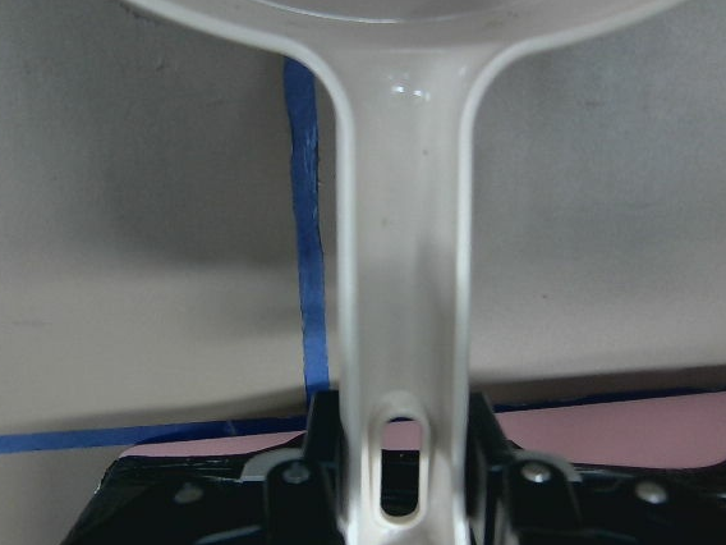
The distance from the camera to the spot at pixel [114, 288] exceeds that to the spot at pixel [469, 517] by 9.5 cm.
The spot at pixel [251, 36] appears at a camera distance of 12.8 cm.
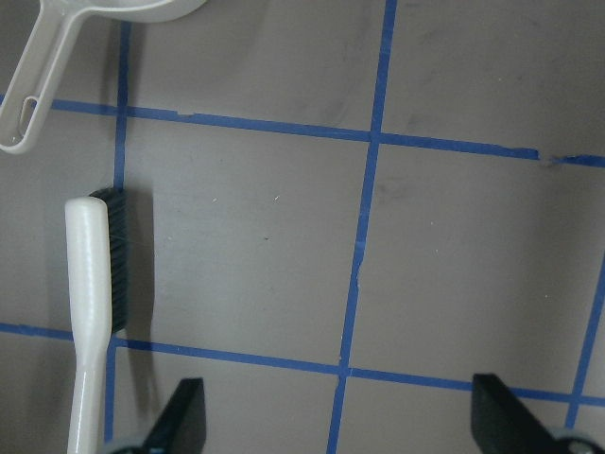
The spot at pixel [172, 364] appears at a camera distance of 46.7 cm.
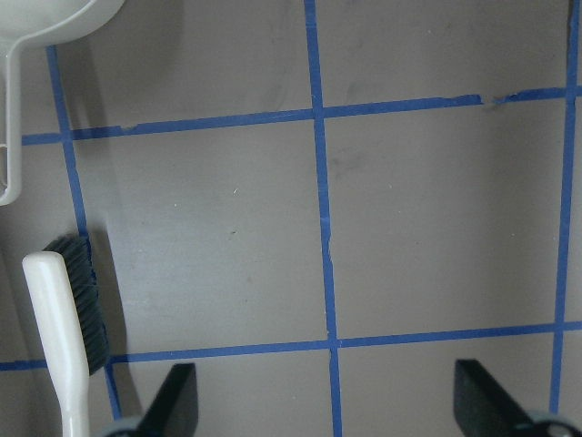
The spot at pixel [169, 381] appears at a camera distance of 13.2 cm.
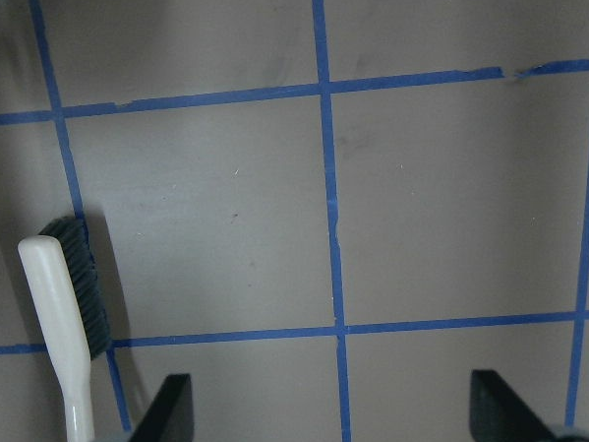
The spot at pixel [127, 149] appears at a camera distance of 42.5 cm.
